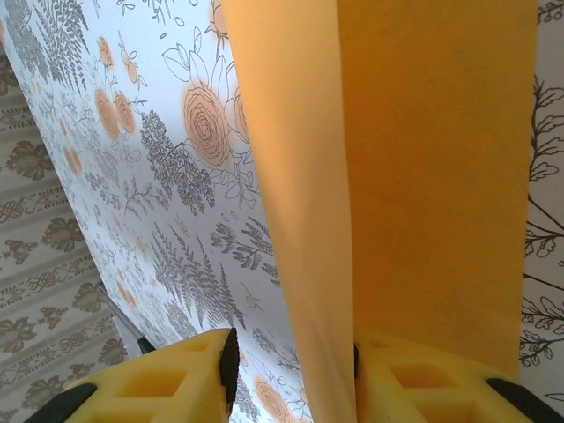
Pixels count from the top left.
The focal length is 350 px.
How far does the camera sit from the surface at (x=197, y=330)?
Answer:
306 millimeters
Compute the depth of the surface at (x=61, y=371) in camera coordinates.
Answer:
670 millimeters
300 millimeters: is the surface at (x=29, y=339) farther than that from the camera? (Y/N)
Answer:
Y
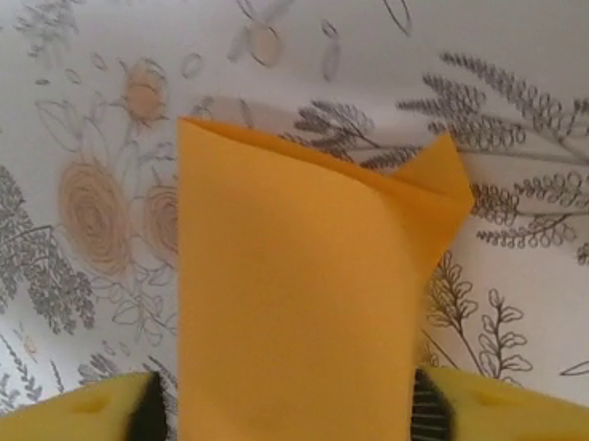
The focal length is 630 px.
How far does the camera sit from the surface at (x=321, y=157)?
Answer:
138 millimeters
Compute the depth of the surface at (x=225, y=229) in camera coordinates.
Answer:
164 millimeters
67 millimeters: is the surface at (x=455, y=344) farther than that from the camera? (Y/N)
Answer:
Y
